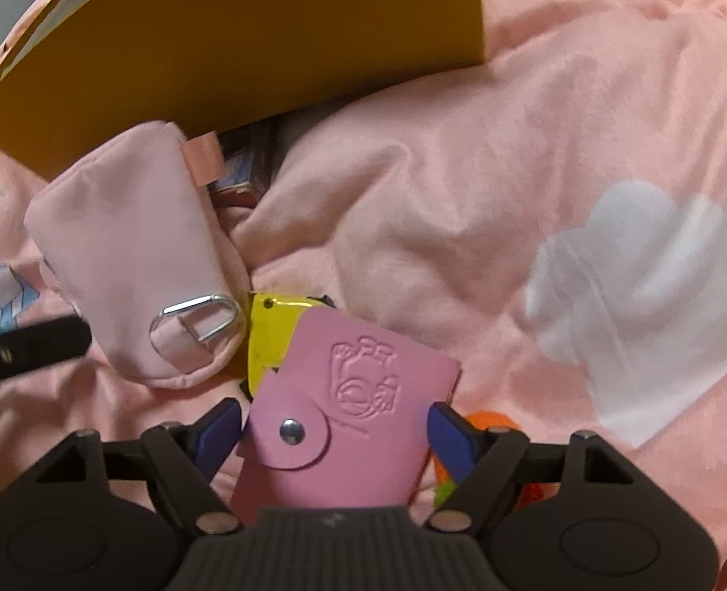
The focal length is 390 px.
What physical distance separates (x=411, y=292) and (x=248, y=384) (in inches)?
3.49

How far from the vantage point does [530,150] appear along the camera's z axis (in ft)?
0.473

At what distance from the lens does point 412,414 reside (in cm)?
13.6

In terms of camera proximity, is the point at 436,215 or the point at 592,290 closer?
the point at 592,290

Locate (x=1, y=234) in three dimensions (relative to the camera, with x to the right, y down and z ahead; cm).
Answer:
(-25.9, -4.9, 19.7)

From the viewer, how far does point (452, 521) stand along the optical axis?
5.7 centimetres

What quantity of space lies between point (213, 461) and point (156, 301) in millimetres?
91

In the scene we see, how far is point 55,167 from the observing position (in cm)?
20.1

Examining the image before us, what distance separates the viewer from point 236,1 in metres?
0.135

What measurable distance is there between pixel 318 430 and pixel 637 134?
0.543 feet

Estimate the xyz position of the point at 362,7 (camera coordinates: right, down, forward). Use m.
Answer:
(0.002, -0.133, 0.149)

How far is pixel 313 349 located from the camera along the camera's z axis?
0.139 m

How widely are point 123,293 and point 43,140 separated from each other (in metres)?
0.135

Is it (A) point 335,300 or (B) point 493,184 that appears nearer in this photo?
(B) point 493,184

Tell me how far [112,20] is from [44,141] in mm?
106

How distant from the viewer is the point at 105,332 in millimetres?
157

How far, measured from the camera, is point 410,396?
0.138 m

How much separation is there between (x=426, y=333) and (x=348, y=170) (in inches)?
3.21

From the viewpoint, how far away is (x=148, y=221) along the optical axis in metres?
0.159

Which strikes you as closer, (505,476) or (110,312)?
(505,476)

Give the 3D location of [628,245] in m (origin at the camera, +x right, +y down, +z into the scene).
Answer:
(0.101, -0.020, 0.126)
